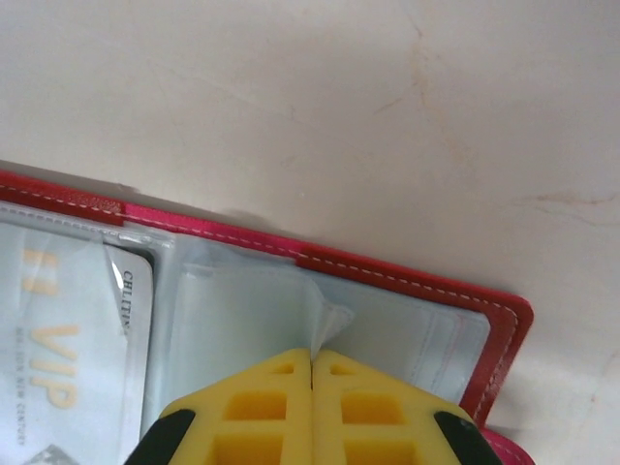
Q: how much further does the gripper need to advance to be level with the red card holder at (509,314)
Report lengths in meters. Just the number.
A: 0.007
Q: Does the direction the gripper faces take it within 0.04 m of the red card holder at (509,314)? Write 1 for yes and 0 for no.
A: 0
